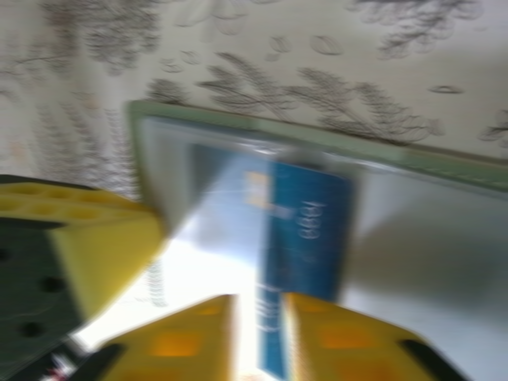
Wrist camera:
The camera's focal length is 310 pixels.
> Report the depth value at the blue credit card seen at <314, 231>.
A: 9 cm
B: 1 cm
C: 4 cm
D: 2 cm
A: 9 cm
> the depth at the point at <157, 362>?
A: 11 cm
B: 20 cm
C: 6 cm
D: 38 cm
C: 6 cm
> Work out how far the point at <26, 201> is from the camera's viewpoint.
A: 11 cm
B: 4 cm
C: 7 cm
A: 11 cm
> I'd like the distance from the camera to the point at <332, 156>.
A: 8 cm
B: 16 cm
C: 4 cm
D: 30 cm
A: 8 cm
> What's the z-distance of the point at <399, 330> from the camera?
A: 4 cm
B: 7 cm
B: 7 cm
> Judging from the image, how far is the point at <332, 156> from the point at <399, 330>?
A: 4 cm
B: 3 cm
A: 4 cm
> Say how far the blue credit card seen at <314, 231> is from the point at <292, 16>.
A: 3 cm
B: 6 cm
B: 6 cm
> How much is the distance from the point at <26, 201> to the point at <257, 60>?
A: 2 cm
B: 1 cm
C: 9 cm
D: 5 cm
C: 9 cm
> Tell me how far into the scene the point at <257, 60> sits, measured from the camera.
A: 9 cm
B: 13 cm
A: 9 cm
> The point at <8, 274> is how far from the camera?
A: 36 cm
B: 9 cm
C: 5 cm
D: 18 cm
B: 9 cm
